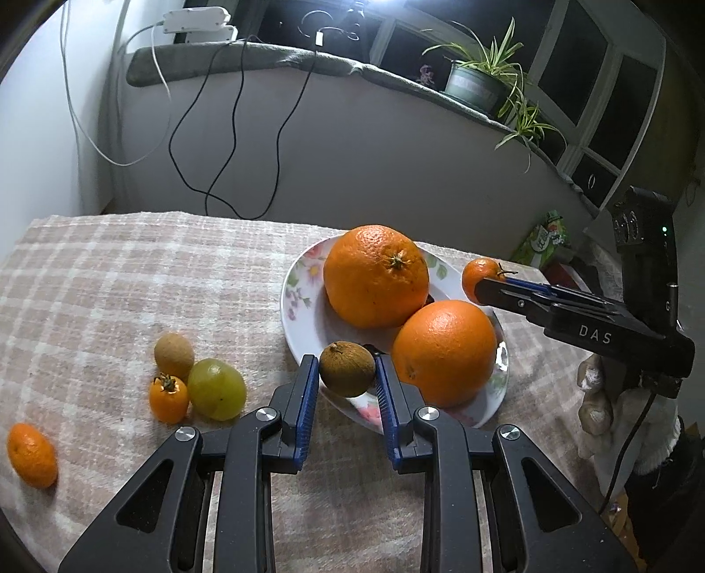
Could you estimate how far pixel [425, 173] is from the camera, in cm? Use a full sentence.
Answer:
In this image, the depth of pixel [425, 173] is roughly 55.3 centimetres.
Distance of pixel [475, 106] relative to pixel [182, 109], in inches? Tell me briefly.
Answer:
Straight-line distance, pixel [182, 109] to pixel [475, 106]: 24.4 inches.
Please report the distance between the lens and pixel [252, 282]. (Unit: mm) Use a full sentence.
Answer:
Looking through the camera, pixel [252, 282] is about 208 millimetres away.
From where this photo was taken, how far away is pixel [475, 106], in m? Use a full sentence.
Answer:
The camera sees pixel [475, 106] at a depth of 0.475 metres.
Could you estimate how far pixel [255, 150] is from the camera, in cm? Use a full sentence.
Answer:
The camera is separated from pixel [255, 150] by 43.3 centimetres.
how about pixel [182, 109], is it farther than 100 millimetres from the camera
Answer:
Yes
